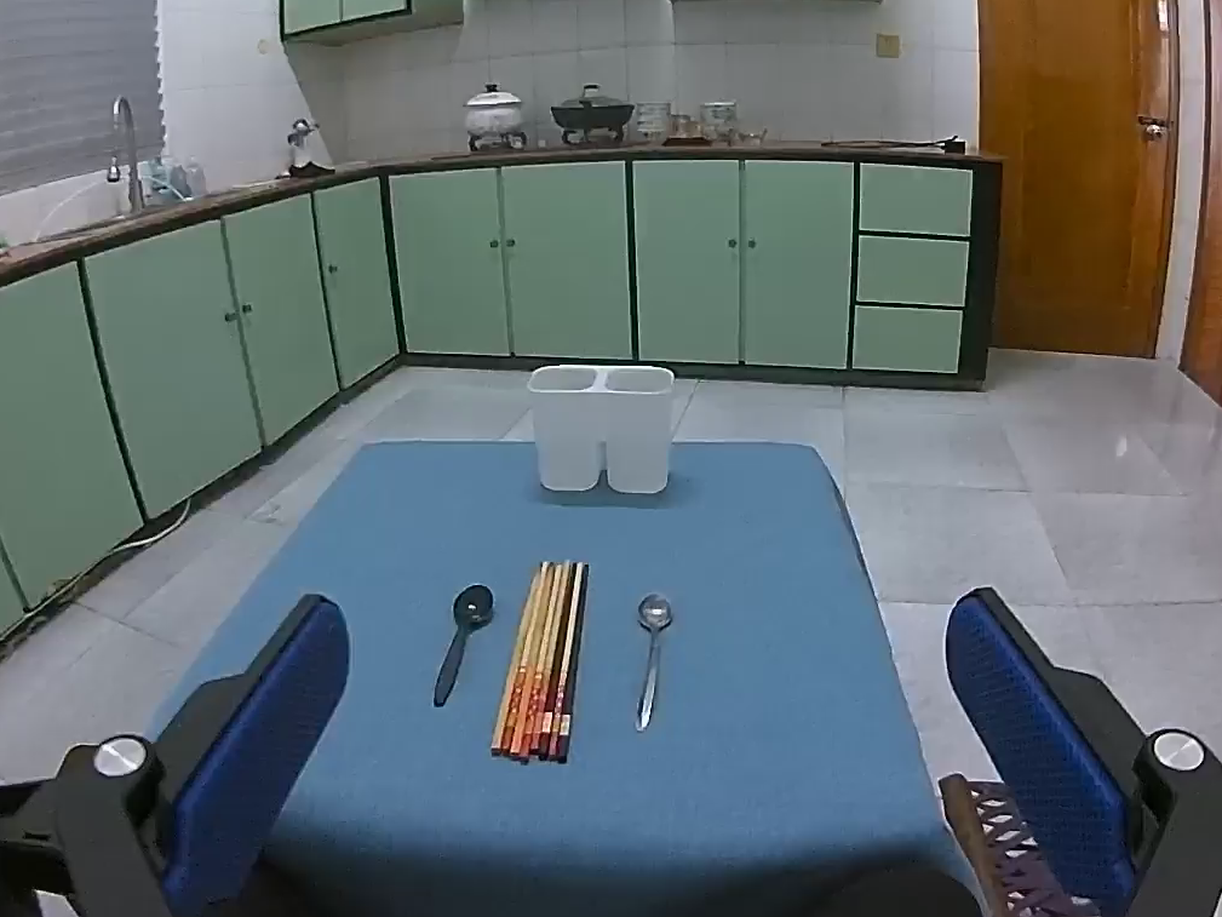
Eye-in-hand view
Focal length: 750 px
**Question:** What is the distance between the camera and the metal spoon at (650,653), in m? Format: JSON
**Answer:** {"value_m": 0.568}

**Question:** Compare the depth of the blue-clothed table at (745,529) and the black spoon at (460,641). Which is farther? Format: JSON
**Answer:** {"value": "blue-clothed table"}

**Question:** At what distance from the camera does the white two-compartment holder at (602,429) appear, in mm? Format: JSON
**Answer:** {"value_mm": 787}

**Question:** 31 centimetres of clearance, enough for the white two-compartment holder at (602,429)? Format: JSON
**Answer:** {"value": true}

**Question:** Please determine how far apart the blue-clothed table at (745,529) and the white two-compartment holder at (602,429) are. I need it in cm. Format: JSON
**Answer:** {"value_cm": 18.4}

